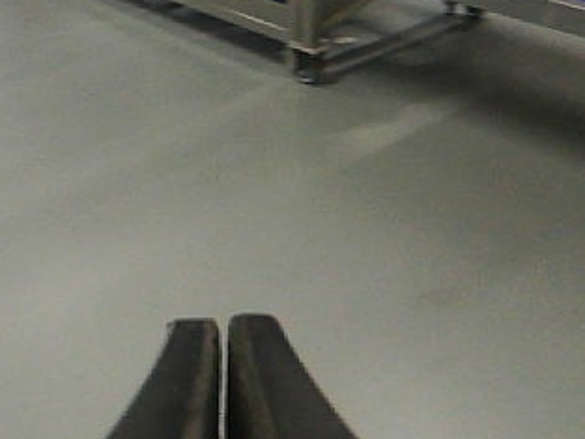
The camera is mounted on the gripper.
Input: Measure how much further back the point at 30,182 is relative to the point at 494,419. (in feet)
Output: Around 1.9 ft deeper.
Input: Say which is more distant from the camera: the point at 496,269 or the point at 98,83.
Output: The point at 98,83, it's more distant.
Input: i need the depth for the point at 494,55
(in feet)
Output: 8.8 ft, roughly.
